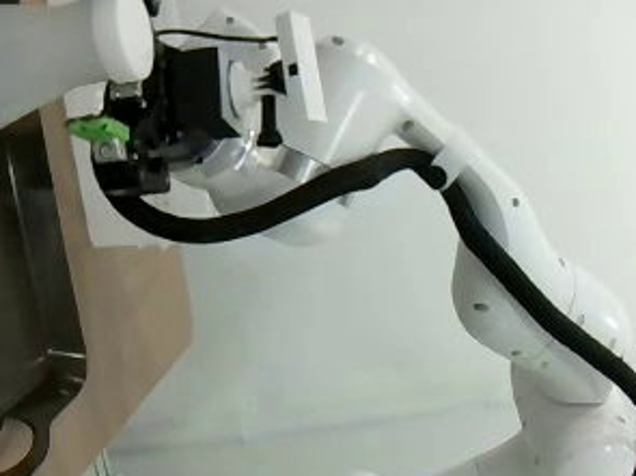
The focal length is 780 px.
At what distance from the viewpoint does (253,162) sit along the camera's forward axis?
0.580 metres

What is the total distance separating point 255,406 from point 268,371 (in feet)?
0.303

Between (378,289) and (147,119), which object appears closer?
(147,119)

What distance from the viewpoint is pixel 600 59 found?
156.2 cm

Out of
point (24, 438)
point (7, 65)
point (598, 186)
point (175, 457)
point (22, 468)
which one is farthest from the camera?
point (175, 457)

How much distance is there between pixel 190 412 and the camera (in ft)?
5.901

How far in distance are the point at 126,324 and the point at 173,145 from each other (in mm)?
346

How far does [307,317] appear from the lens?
1.745 meters

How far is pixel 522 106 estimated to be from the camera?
160.0 cm

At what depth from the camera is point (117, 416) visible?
2.438ft

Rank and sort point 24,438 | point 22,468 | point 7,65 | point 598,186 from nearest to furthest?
point 7,65
point 22,468
point 24,438
point 598,186

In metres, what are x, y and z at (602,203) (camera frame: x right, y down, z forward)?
(0.616, -0.081, 1.618)

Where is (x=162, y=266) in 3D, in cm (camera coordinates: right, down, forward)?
(-19.1, 3.4, 95.1)

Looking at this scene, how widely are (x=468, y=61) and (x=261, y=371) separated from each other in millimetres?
830

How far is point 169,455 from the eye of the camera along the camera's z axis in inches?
71.42

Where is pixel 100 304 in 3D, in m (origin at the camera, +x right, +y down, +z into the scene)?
(-0.212, 0.064, 0.742)

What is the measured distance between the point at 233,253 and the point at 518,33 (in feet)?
2.564

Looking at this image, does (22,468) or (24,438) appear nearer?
(22,468)

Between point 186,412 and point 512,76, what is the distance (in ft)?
3.482

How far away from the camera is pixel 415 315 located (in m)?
1.721

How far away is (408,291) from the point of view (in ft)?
5.618

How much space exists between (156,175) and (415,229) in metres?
1.201

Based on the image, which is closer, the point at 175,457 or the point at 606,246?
the point at 606,246
